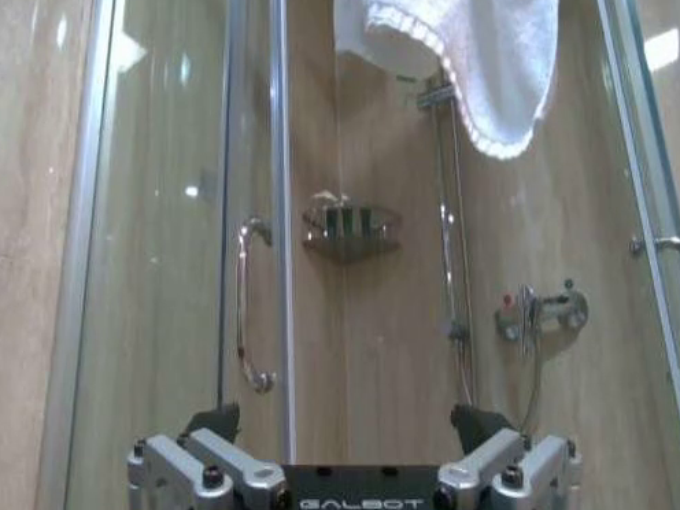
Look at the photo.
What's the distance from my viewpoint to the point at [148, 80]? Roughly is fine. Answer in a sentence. In camera coordinates, the point at [148, 80] has a depth of 847 mm.
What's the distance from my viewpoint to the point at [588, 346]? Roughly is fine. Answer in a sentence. In camera coordinates, the point at [588, 346] has a depth of 990 mm.
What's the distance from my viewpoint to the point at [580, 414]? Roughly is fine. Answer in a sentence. In camera coordinates, the point at [580, 414] has a depth of 964 mm.
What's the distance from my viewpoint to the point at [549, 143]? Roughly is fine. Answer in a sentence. In camera coordinates, the point at [549, 143] has a depth of 1126 mm.
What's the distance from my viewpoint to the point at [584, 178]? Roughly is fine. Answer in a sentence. In camera coordinates, the point at [584, 178] has a depth of 1079 mm.
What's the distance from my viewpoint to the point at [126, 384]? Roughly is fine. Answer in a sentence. In camera coordinates, the point at [126, 384] has a depth of 659 mm.
